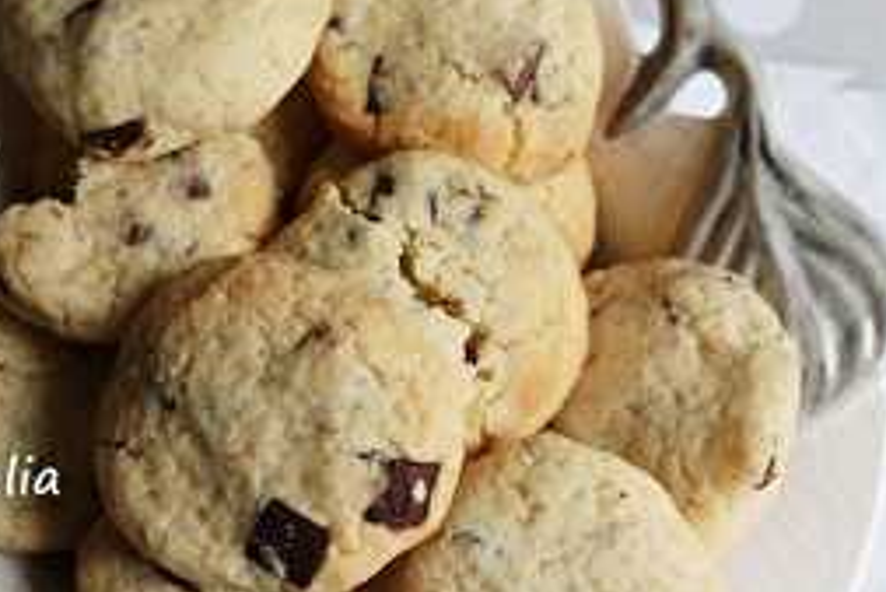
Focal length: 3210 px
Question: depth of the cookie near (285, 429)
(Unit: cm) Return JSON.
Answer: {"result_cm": 57.2}

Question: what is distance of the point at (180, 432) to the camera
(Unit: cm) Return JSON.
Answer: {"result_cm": 57.6}

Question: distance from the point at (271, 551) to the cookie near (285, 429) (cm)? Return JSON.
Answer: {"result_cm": 2.2}

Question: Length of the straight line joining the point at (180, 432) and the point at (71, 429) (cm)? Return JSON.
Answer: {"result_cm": 3.8}

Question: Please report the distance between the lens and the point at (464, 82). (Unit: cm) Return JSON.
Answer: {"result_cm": 60.5}

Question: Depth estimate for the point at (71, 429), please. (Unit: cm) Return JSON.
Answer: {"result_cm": 60.7}

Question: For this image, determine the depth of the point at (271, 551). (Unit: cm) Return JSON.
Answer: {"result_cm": 57.0}

